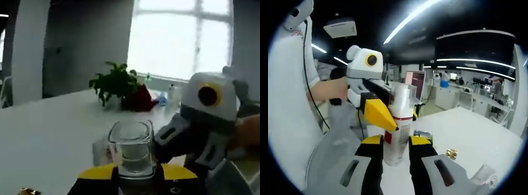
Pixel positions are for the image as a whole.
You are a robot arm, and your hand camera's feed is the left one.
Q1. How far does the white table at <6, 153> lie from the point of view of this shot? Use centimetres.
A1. It's about 43.9 cm away.

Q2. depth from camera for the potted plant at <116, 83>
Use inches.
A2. I'd say 43.1 in.

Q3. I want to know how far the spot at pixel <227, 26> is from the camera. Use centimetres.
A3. I'd estimate 192.6 cm.

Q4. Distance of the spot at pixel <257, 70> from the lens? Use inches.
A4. That's 71.6 in.

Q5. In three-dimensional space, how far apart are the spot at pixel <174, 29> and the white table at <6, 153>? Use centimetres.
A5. 263.2 cm or so.

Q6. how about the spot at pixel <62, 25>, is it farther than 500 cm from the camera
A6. no

